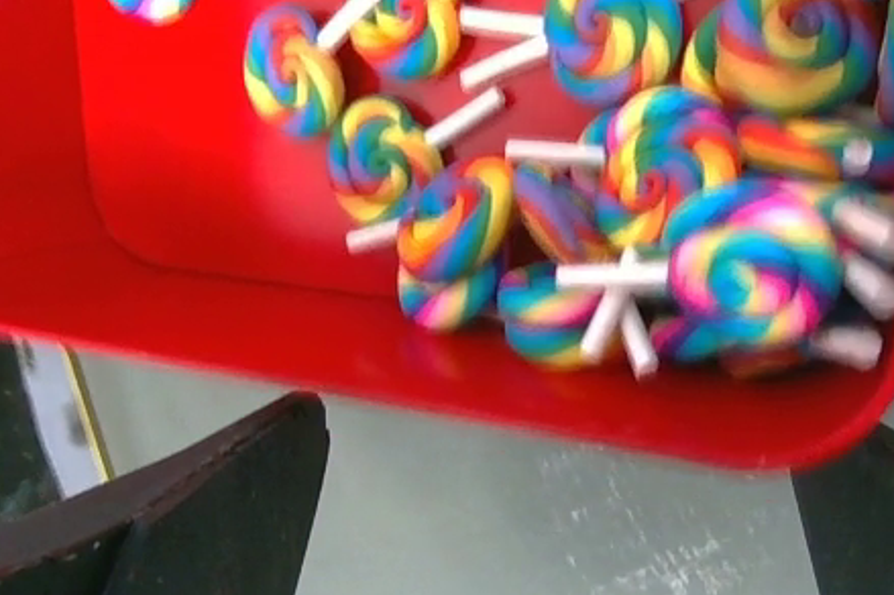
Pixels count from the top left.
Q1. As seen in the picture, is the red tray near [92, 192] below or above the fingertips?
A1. Above.

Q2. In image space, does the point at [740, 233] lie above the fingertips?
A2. Yes.

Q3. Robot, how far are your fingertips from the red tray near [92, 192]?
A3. About 12.5 centimetres.

